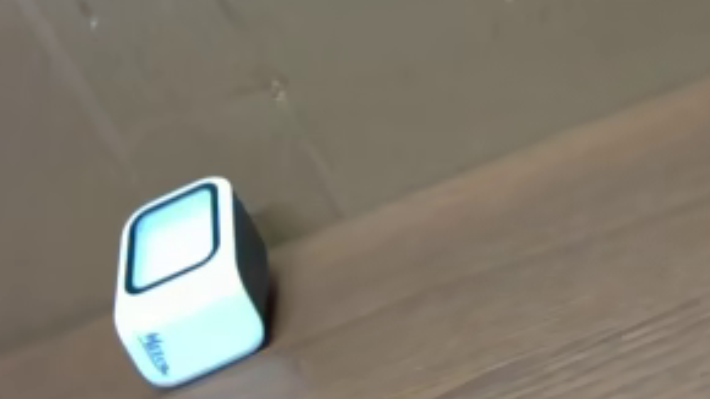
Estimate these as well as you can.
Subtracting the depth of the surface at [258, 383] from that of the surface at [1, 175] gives 18.5 cm.
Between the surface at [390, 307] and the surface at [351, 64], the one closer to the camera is the surface at [390, 307].
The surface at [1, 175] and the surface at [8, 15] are 13.9 cm apart.
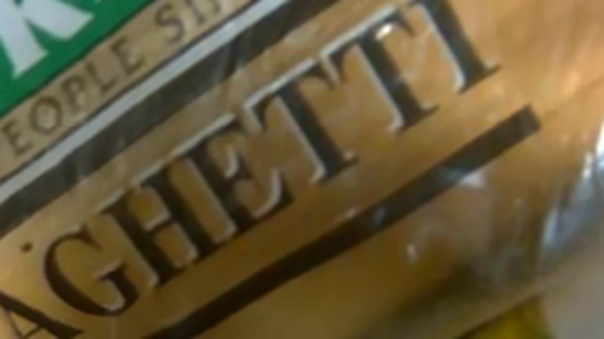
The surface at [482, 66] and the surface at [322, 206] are 1.5 cm apart.
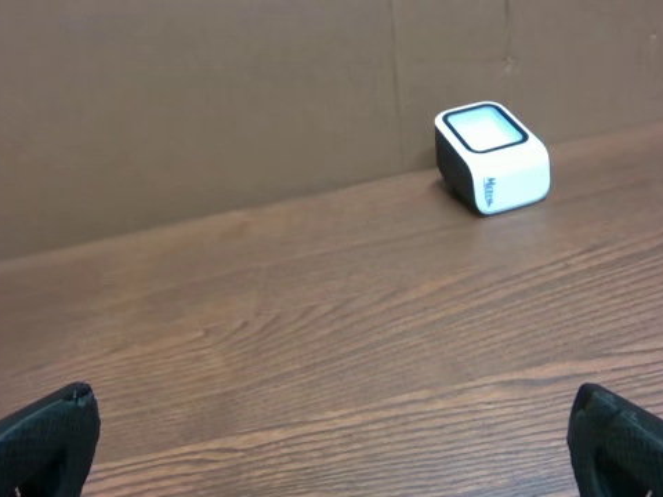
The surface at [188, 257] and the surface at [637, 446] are 51.1 cm apart.
